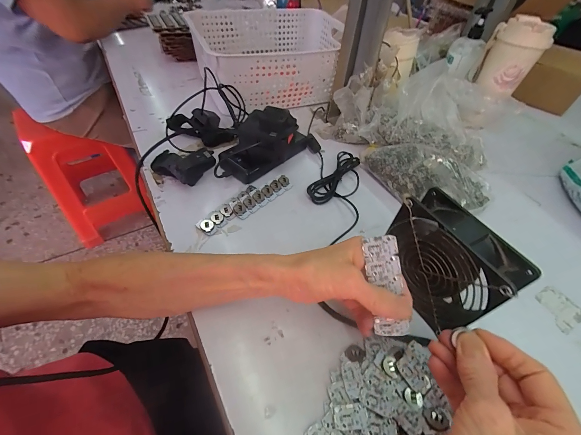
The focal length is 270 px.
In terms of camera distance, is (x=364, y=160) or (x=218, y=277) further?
(x=364, y=160)

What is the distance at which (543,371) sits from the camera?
17.7 cm

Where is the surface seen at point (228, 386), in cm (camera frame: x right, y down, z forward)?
(-5.7, 15.6, 24.9)

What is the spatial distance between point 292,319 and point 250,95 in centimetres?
45.2

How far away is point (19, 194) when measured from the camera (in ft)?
4.84

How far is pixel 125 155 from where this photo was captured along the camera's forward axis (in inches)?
42.06

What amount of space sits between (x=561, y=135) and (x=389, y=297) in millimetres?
717

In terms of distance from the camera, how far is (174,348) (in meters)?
0.45

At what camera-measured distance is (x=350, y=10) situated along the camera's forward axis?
469mm

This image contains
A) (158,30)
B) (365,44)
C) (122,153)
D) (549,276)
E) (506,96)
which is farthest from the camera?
(122,153)

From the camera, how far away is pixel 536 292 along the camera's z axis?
34.3 cm

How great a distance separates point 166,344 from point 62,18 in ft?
2.83

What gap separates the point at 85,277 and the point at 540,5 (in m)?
1.18

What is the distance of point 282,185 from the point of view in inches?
16.89

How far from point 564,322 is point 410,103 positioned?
38.1cm

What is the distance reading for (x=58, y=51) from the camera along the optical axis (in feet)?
2.48

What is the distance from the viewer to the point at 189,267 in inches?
10.38

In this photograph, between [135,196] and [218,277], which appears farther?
[135,196]

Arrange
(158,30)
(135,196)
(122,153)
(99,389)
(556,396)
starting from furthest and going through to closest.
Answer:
1. (135,196)
2. (122,153)
3. (158,30)
4. (99,389)
5. (556,396)

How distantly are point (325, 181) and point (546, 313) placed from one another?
328mm

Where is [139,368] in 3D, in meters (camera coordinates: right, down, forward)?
(-0.238, 0.239, 0.425)

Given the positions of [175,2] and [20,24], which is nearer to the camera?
[20,24]

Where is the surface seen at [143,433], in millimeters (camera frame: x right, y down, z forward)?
(-178, 261, 325)
